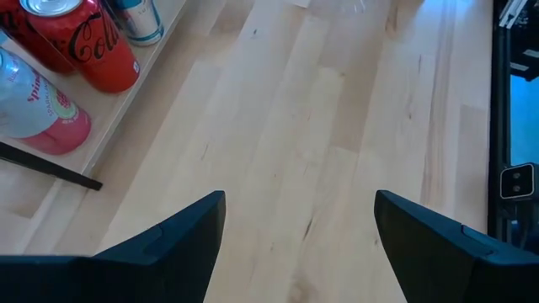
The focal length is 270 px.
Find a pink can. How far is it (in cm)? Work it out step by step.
Pixel: (38, 114)
Opposite edges: (8, 136), (51, 84)
Span in pixels = sqrt((51 - 8)^2 + (136 - 84)^2) = 67 px
Actual span: about 6.3 cm
Depth = focal length * actual span / span in pixels = 270 * 6.3 / 67 = 25.4 cm
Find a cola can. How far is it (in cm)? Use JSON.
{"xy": [88, 46], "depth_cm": 27.2}
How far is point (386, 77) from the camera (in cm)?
43.8
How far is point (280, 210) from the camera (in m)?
0.357
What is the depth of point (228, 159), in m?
0.377
